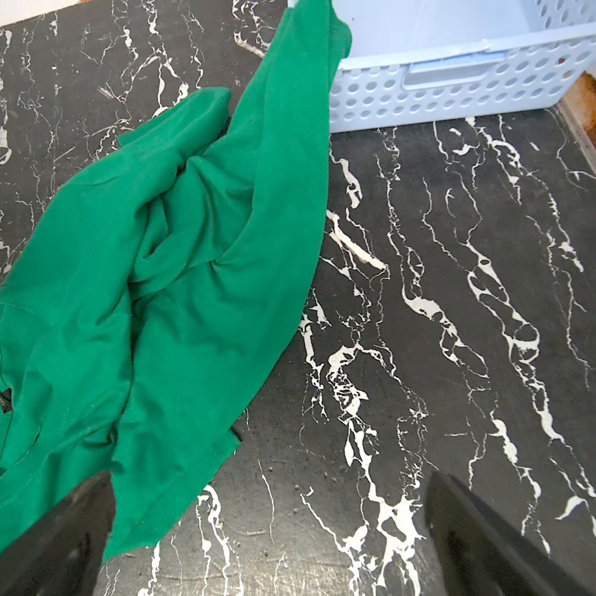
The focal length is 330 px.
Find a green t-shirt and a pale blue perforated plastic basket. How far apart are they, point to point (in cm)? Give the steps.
Green t-shirt: pixel (143, 311), depth ≈ 30.3 cm
Pale blue perforated plastic basket: pixel (445, 58), depth ≈ 25.5 cm
Gap across the image ≈ 30.8 cm
Depth gap = 30.3 − 25.5 = 4.8 cm
Distance = √(gap across the image² + depth gap²) = √(30.8² + 4.8²) = 31.2 cm
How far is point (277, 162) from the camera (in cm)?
27.6
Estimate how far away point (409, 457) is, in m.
0.252
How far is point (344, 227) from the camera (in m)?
0.311
